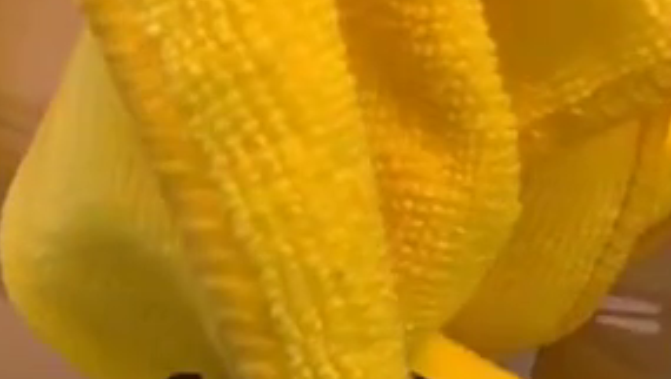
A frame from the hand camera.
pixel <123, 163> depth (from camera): 0.092 m
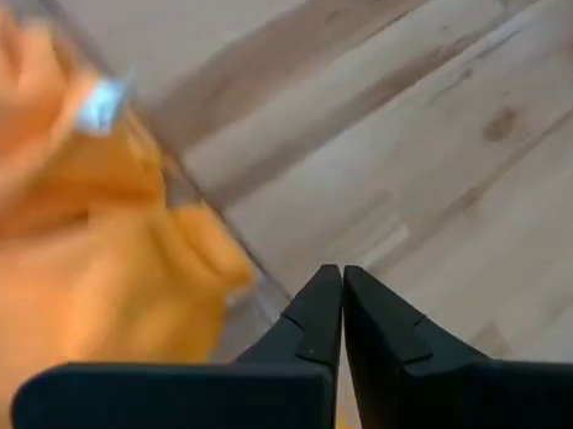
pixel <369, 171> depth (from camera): 0.280 m
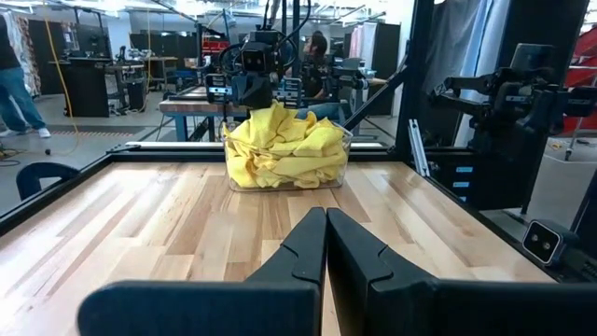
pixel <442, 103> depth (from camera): 1.130 m
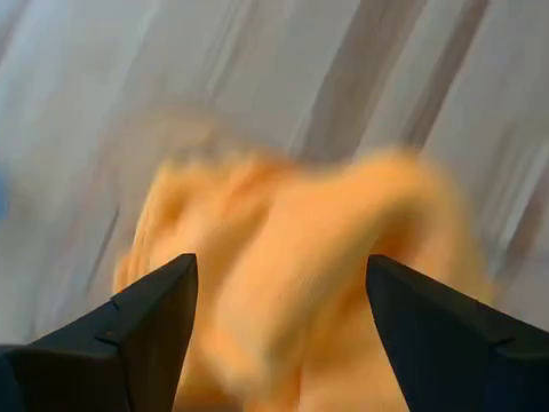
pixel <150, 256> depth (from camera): 0.202 m
